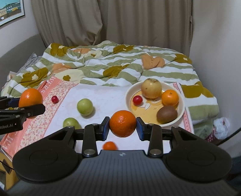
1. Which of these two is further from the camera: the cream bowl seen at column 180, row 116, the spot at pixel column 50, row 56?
The spot at pixel column 50, row 56
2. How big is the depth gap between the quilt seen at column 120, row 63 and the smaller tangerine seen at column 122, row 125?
Around 82.2 centimetres
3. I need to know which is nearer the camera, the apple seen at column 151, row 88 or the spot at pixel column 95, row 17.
The apple seen at column 151, row 88
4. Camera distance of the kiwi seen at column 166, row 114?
Around 29.7 centimetres
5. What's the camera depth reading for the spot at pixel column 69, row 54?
Around 102.3 centimetres
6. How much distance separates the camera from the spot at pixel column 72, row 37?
Around 127.4 centimetres
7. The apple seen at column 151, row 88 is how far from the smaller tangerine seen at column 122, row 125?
Around 25.8 centimetres
